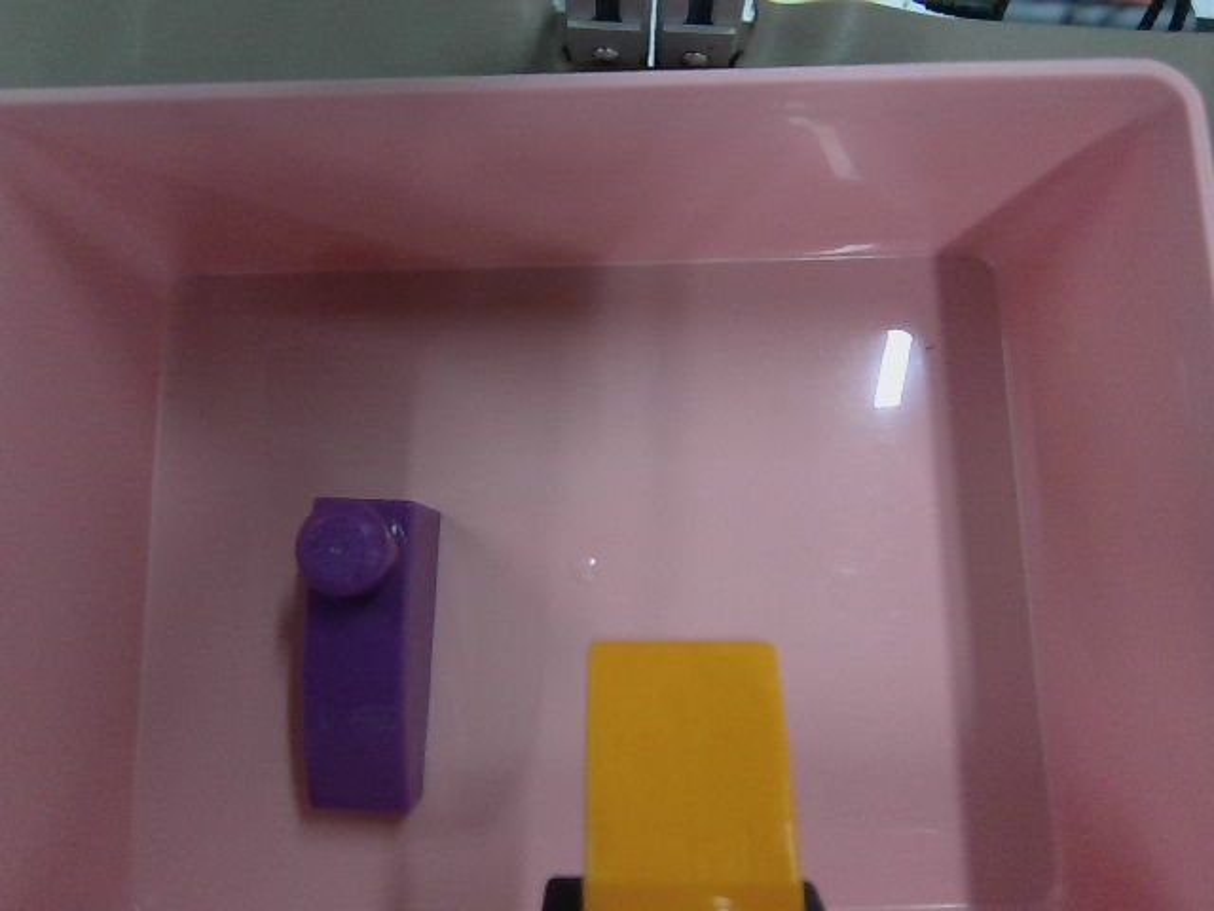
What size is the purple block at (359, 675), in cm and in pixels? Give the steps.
Physical size ≈ 9.4 cm
Opposite edges: (352, 809), (369, 501)
Size in pixels = sqrt((369 - 352)^2 + (809 - 501)^2) = 308 px
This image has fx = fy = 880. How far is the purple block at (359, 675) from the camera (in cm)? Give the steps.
Depth = focal length * physical size / size in pixels = 880 * 9.4 / 308 = 26.9 cm
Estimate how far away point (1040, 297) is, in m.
0.28
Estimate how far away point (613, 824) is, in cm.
13.0
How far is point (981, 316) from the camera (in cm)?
31.2
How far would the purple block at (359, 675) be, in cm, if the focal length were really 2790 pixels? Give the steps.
Depth = focal length * physical size / size in pixels = 2790 * 9.4 / 308 = 85.1 cm
